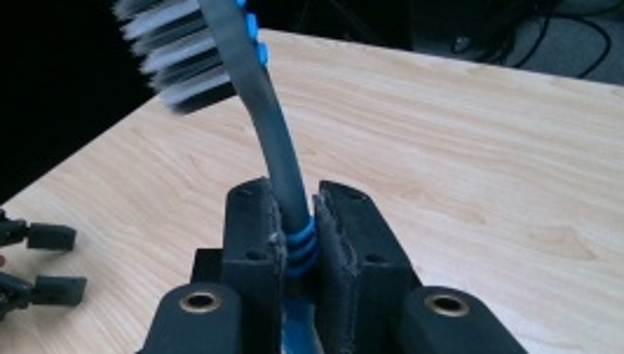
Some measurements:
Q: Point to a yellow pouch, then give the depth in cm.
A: not in frame
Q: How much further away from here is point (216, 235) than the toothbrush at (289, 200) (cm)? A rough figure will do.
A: 32 cm
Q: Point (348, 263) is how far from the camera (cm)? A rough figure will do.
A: 8 cm
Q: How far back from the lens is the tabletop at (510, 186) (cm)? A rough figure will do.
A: 38 cm
